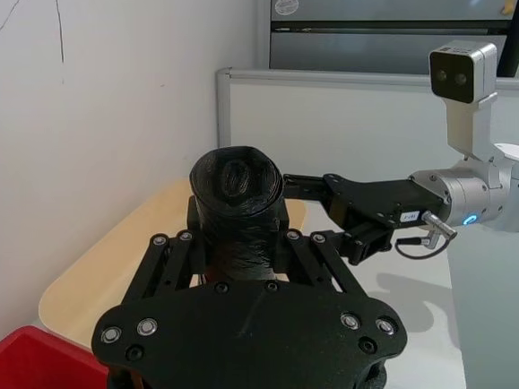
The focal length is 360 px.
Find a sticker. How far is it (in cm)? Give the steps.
Location: (287, 5)
Opposite edges: (275, 6), (298, 6)
Apparent size = 298 - 275 = 23 px
Actual size ~ 6.2 cm
Distance = focal length * actual size / apparent size = 360 * 6.2 / 23 = 97.0 cm
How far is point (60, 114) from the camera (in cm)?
45.0
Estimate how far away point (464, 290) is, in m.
0.784
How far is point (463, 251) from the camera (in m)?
0.750
